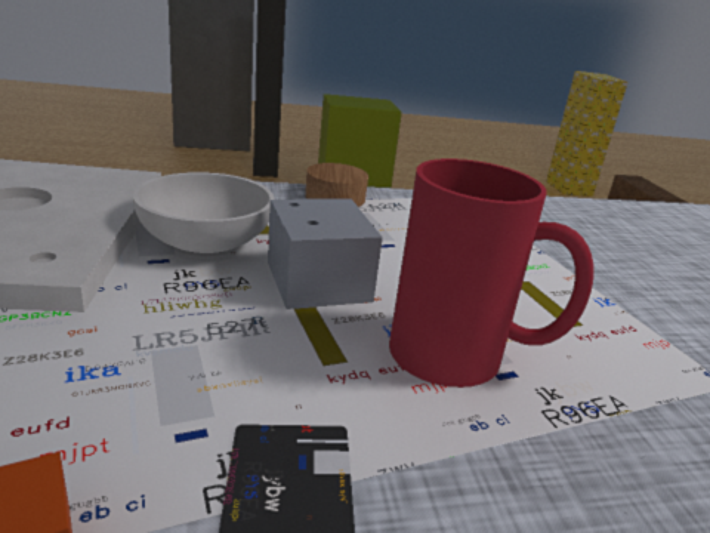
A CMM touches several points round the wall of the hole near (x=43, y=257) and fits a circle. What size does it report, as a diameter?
1.5 centimeters

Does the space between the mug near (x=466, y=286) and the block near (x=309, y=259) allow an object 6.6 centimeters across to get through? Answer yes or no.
no

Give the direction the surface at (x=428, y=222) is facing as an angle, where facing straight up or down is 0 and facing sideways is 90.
90 deg

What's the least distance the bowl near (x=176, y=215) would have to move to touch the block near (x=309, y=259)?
0.5 centimeters

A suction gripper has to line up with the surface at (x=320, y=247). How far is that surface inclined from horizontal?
90 deg

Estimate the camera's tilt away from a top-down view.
63 deg

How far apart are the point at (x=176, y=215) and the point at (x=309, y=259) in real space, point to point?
15.4 centimeters

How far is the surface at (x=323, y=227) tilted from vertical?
88 deg

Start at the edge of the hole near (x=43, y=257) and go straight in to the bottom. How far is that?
0.4 centimeters

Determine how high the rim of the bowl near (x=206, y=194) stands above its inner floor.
3.2 centimeters

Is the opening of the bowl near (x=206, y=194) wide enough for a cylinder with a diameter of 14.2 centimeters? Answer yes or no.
no

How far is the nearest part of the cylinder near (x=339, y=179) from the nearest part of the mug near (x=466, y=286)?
19.7 centimeters

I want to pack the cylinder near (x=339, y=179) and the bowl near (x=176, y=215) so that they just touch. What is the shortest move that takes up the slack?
8.2 centimeters

